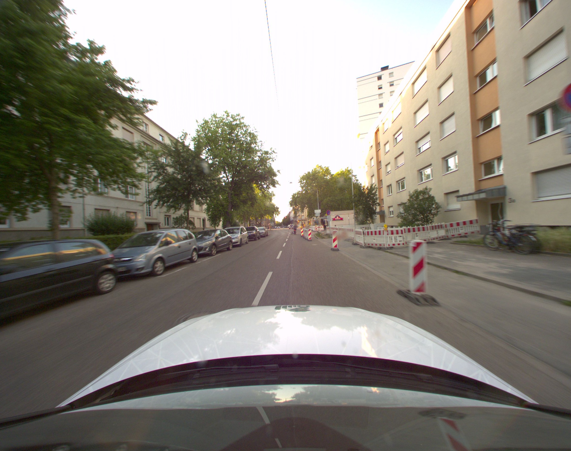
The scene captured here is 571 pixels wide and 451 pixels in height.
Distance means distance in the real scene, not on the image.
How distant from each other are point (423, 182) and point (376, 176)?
13.4 metres

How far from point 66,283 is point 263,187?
83.1 feet

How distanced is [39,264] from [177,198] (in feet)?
47.0

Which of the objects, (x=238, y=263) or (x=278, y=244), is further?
(x=278, y=244)

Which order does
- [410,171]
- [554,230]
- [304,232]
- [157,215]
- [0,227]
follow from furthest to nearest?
[157,215], [304,232], [410,171], [0,227], [554,230]

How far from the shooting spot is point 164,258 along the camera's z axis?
7647 mm

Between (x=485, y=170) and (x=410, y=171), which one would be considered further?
(x=410, y=171)

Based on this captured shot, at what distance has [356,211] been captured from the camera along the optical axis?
1387 inches

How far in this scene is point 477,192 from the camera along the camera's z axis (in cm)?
1214

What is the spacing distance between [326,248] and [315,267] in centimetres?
645

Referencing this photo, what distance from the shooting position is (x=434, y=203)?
15.6 metres

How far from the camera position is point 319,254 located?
11149mm

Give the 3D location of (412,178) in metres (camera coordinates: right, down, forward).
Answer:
(12.43, -4.59, 21.50)

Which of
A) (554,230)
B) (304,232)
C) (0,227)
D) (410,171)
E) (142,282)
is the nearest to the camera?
(142,282)

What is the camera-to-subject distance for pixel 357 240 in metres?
15.0

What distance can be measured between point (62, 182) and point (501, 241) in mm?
18331

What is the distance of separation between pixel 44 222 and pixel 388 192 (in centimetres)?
3371

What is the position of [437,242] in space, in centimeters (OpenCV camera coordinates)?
(861, 105, 1241)

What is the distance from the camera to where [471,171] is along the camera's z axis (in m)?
13.9

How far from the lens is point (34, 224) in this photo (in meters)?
14.7

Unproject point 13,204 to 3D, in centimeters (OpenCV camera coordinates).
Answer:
(-1171, -84, 907)

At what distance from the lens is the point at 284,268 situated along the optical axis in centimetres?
745

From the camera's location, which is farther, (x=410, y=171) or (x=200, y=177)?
(x=410, y=171)
